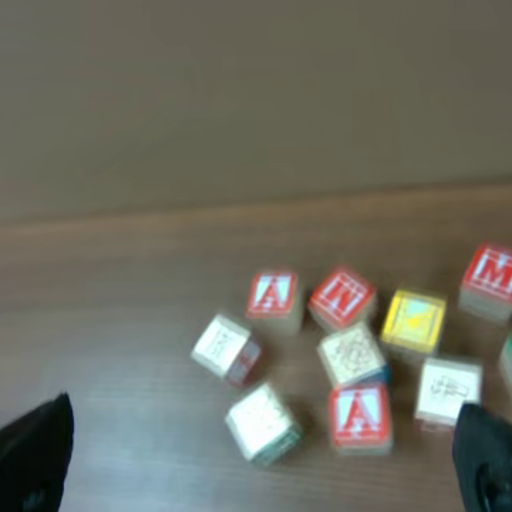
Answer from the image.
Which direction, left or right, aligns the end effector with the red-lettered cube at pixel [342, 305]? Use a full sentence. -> The side of the gripper that the red-lettered cube at pixel [342, 305] is on is the right.
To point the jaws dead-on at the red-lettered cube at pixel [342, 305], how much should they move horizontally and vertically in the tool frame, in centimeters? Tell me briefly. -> Move the gripper 4.9 cm right and 8.0 cm down.
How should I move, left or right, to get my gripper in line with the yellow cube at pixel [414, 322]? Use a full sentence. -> The lateral correction needed for the yellow cube at pixel [414, 322] is to the right.
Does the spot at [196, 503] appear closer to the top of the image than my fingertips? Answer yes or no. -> No.
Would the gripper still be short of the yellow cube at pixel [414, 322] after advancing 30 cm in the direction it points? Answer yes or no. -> no
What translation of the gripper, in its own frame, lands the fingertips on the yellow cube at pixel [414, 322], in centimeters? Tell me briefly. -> Move 8.9 cm right, 7.9 cm down and 16.1 cm forward.
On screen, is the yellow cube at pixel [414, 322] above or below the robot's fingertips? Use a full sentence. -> In the picture, the yellow cube at pixel [414, 322] is above the robot's fingertips.
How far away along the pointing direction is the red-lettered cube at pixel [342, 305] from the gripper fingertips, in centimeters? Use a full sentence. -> The along-axis distance from the fingertips to the red-lettered cube at pixel [342, 305] works out to 18.2 cm.
